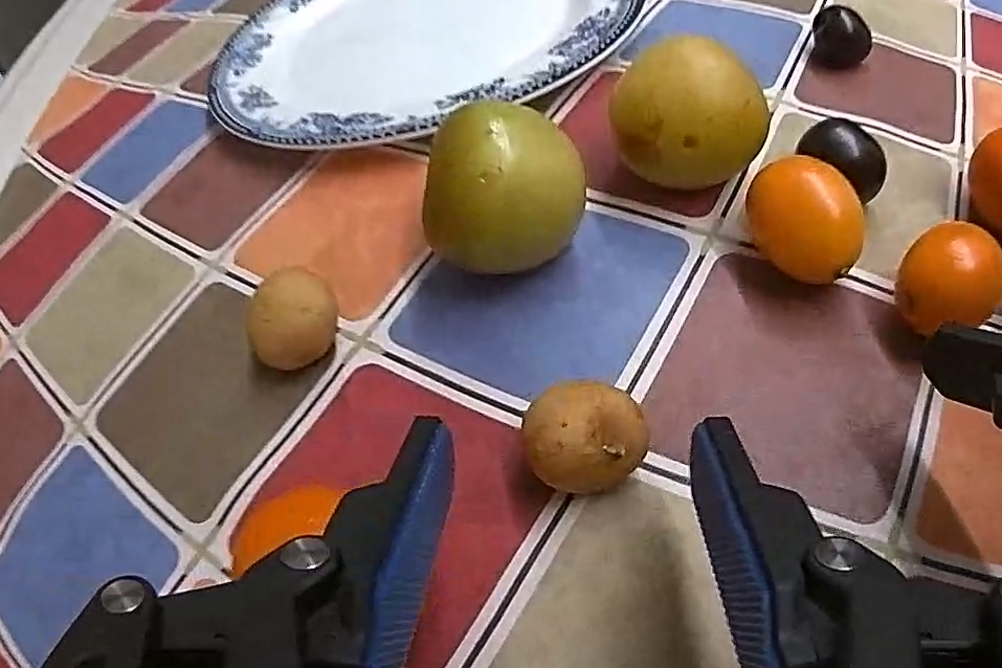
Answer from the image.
How wide should I open the fingers to get around the small tan round fruit, in meters? Just the number.
Answer:
0.028
From the camera's point of view, which is nearer: the checked multicolour tablecloth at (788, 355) or the white blue-rimmed plate?
Answer:
checked multicolour tablecloth
Roughly how far is the white blue-rimmed plate at (427, 36) from the small tan round fruit at (584, 436) in the actual scene, in meters? Just the number.
Answer:
0.226
